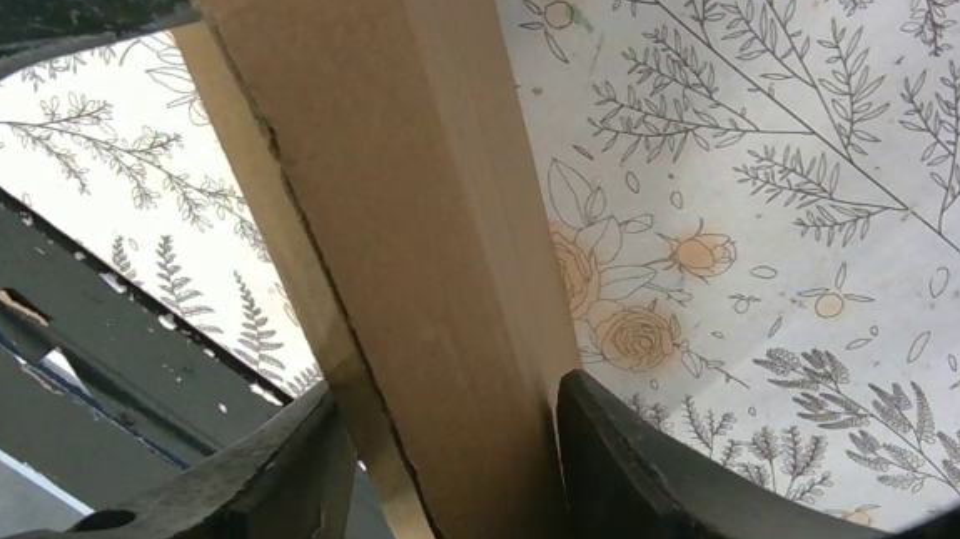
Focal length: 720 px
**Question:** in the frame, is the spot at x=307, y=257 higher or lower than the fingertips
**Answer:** higher

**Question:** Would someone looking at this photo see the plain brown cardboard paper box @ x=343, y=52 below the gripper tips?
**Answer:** no

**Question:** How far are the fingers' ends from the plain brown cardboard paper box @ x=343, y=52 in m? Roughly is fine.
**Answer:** 0.08 meters

